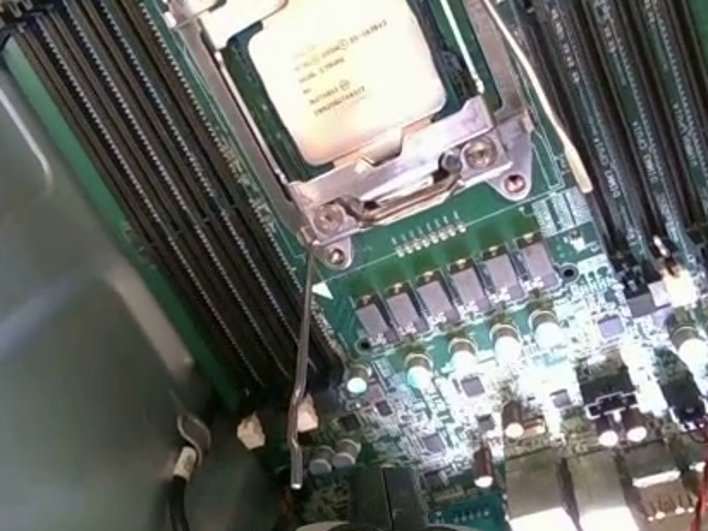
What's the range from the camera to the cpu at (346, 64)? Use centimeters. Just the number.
18
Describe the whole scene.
The camera looks at a green motherboard, with a processor held in a metal frame near the top and long dark slots on both sides of it. Small electronic components crowd the brightly lit lower right, while a smooth grey metal surface fills the lower left.
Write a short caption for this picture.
A processor sits in its metal socket frame on a green motherboard flanked by memory slots.
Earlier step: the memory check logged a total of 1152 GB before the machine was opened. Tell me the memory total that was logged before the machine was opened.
The logged memory total was 1152 GB.
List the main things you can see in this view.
A green circuit board with a processor in a metal frame, metal levers, dark memory slots, capacitors and other small components, and a grey metal surface to the left.
